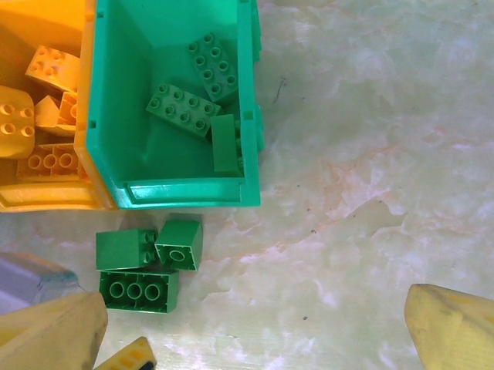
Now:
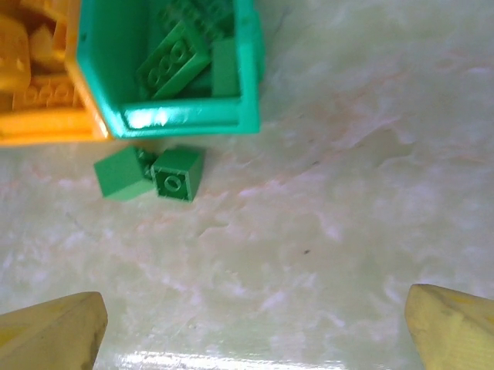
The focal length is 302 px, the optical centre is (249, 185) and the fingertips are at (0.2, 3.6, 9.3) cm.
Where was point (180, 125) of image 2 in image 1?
[183, 199]
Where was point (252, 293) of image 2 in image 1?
[253, 358]
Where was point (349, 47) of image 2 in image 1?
[342, 119]
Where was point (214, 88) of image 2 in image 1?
[215, 165]
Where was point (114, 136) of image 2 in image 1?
[119, 207]
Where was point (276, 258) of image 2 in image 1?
[276, 324]
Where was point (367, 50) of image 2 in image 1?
[360, 123]
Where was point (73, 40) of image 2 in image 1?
[82, 128]
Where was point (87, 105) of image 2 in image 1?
[94, 182]
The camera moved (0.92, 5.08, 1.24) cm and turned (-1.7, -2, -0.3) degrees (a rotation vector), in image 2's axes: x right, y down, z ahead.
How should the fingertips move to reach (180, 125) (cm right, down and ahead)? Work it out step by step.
Same point in image 1: (183, 199)
Lens distortion: small
With the camera's turn undone = (183, 199) rotated by (1.7, 2, 0.3) degrees = (194, 190)
Shift in y = 190 - 125 = 65 px
Pixels from centre = 190 - 185 = 5 px
Depth = (focal length × move down - pixels from centre × move ahead) / shift = (302 × 5.08 - 5 × 1.24) / 65 = (1534.16 - 6.2) / 65 = 1527.96 / 65 = 23.5 cm
Right of the camera = (x - centre x) × depth / focal length = (180 - 249) × 23.5 / 302 = -5.4 cm
Down from the camera = (y - centre y) × depth / focal length = (125 - 185) × 23.5 / 302 = -4.7 cm
From the fingertips = (right, down, depth) - fingertips = (-5.4, -4.7, 23.5) - (0.2, 3.6, 9.3) = (-5.6, -8.3, 14.2) cm
Between the fingers? no
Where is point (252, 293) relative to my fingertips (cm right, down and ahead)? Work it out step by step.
Same point in image 1: (253, 358)
Lens distortion: small
With the camera's turn undone = (253, 358) rotated by (1.7, 2, 0.3) degrees = (263, 347)
Shift in y = 347 - 293 = 54 px
Pixels from centre = 347 - 185 = 162 px
Depth = (focal length × move down - pixels from centre × move ahead) / shift = (302 × 5.08 - 162 × 1.24) / 54 = (1534.16 - 200.88) / 54 = 1333.28 / 54 = 24.7 cm
Right of the camera = (x - centre x) × depth / focal length = (252 - 249) × 24.7 / 302 = 0.2 cm
Down from the camera = (y - centre y) × depth / focal length = (293 - 185) × 24.7 / 302 = 8.8 cm
From the fingertips = (right, down, depth) - fingertips = (0.2, 8.8, 24.7) - (0.2, 3.6, 9.3) = (0.0, 5.2, 15.4) cm
Between the fingers? no
